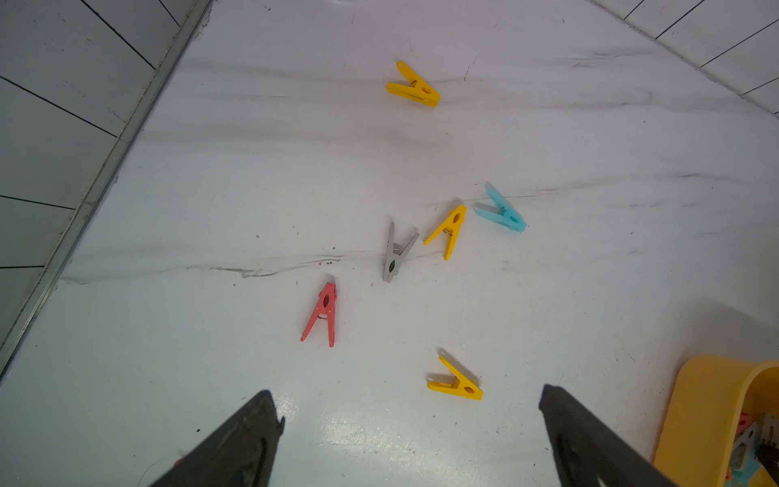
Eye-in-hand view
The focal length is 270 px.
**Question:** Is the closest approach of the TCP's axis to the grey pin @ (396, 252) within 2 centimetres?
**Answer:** No

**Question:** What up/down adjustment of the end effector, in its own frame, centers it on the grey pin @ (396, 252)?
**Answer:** The gripper should go 4.6 centimetres down.

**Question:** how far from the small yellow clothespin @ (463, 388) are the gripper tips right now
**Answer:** 20.6 centimetres, roughly.

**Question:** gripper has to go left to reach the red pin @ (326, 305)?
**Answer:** Yes

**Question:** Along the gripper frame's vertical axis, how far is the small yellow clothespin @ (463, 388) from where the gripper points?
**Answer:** You'd move 15.5 centimetres down.

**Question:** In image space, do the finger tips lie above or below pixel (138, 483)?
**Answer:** The finger tips appear above pixel (138, 483) in the image.

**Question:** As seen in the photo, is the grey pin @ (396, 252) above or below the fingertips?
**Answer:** The grey pin @ (396, 252) appears above the fingertips in the photo.

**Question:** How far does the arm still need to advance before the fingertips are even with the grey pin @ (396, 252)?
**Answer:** 18.3 centimetres along the approach axis.

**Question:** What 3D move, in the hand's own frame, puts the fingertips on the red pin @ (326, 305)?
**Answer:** Move the gripper 7.0 centimetres left, 8.0 centimetres down and 14.6 centimetres forward.

